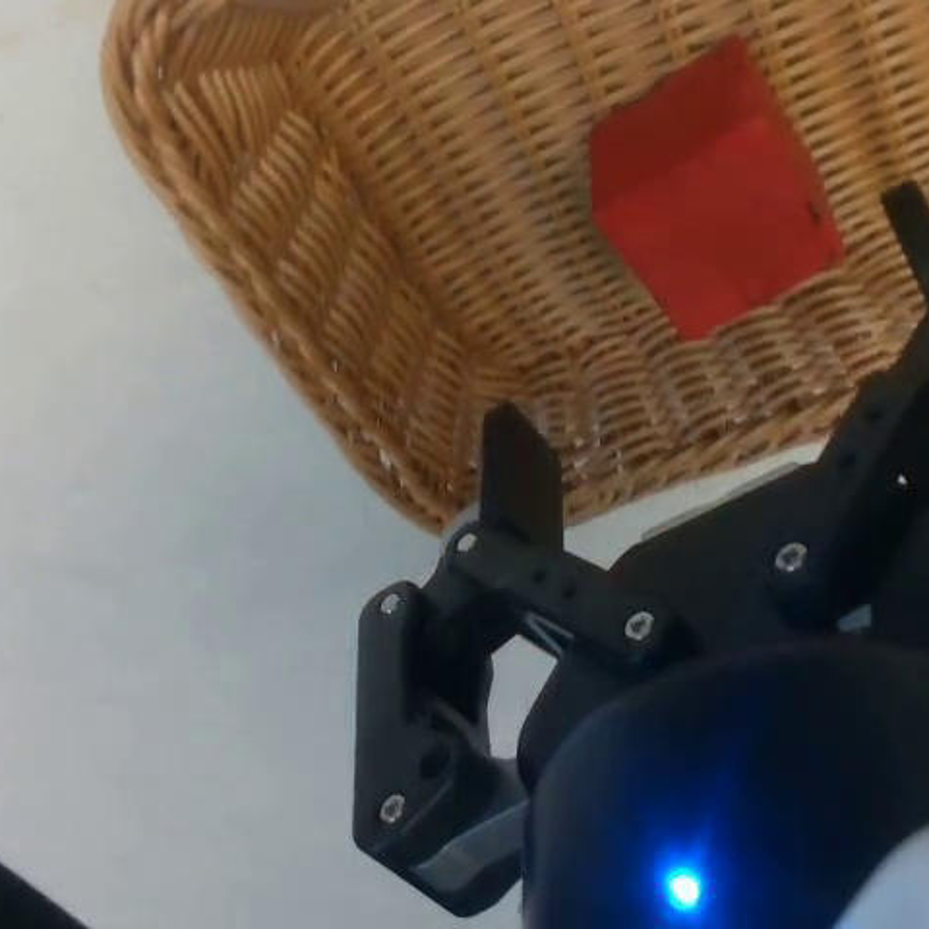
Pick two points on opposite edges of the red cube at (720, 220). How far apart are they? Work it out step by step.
True size ≈ 7.0 cm
Edges: (647, 95), (769, 303)
Size in pixels = √((769 - 647)² + (303 - 95)²) = 241 px
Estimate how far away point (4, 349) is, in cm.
41.0
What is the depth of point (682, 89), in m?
0.328
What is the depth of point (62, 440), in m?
0.436
